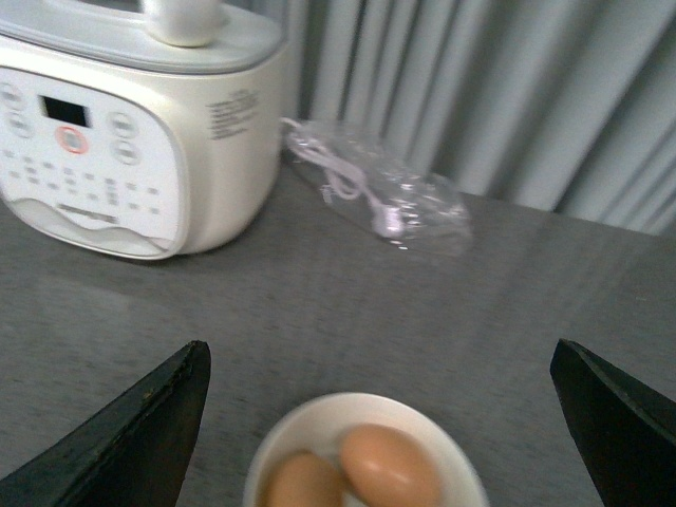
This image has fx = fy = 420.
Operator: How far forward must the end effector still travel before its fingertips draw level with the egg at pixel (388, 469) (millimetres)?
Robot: 60
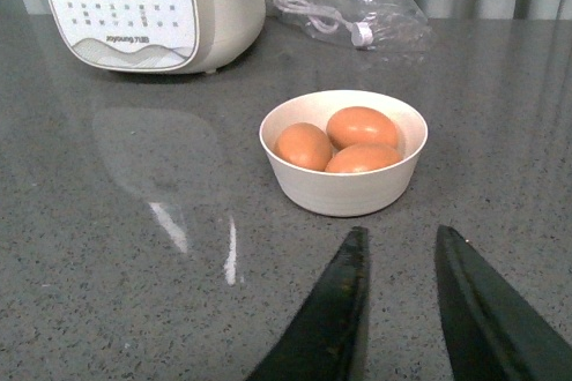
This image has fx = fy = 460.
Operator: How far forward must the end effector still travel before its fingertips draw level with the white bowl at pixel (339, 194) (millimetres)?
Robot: 160
